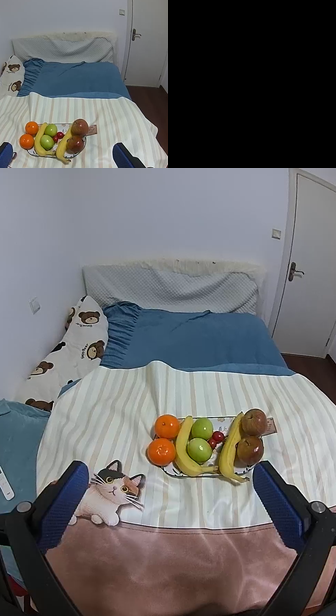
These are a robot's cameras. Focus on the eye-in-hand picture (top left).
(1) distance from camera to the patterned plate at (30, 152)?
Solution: 0.44 m.
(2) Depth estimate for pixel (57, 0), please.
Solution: 1.48 m.
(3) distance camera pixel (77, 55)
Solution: 1.82 m.
